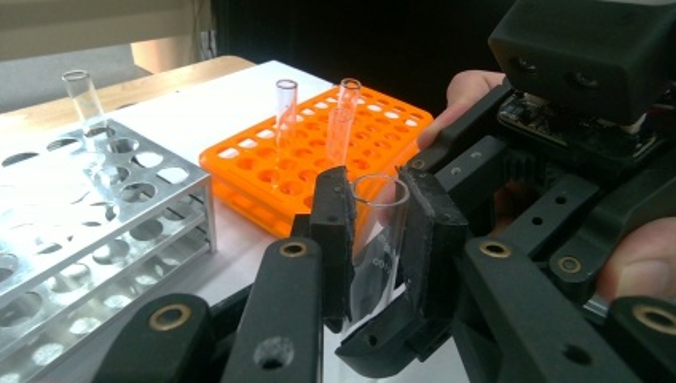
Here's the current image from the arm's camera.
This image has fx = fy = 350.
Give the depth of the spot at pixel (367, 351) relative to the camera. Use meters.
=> 0.098 m
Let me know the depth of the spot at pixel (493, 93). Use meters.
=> 0.149 m
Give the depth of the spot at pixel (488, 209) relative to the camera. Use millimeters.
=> 149 mm
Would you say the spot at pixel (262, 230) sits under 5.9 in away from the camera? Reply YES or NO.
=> NO
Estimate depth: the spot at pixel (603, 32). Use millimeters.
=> 92 mm
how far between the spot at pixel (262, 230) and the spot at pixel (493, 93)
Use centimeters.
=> 20.8 cm
